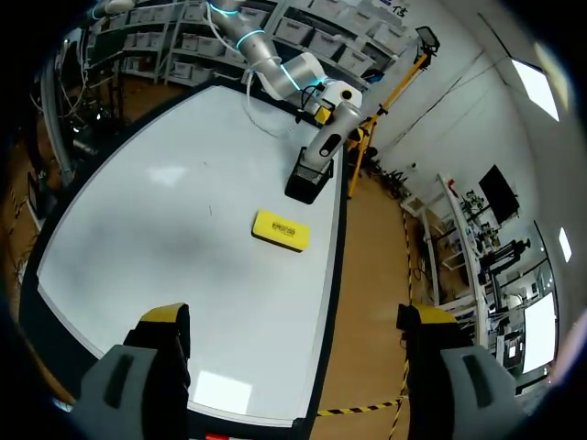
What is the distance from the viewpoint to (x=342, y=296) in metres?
1.304

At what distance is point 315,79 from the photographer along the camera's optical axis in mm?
438

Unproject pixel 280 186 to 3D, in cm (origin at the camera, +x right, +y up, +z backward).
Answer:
(-4.3, 9.0, -45.0)

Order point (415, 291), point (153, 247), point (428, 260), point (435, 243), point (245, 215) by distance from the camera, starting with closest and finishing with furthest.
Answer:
point (153, 247)
point (245, 215)
point (415, 291)
point (428, 260)
point (435, 243)

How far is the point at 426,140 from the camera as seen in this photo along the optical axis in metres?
2.057

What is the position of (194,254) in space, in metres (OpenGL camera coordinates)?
(-0.173, -0.050, -0.289)

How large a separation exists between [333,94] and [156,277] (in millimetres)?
480

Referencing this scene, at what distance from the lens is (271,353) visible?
261 mm

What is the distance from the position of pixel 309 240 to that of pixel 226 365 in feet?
0.960

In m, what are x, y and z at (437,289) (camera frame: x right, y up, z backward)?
(1.492, -0.693, -1.587)

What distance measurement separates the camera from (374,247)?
1.704 metres

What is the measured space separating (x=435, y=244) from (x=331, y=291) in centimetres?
267.0

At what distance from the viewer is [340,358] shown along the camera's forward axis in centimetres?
104.7

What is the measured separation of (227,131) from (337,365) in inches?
54.74

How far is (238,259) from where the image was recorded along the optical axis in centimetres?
32.1

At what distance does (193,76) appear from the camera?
4.870ft

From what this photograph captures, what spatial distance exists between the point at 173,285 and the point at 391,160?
2889 mm

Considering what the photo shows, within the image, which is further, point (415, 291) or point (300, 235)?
point (415, 291)

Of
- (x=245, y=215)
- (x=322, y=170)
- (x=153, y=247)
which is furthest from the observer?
(x=322, y=170)

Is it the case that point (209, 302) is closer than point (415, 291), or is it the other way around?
point (209, 302)

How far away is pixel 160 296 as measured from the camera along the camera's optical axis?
228 millimetres

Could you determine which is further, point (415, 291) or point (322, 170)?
point (415, 291)

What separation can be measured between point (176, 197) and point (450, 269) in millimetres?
3419
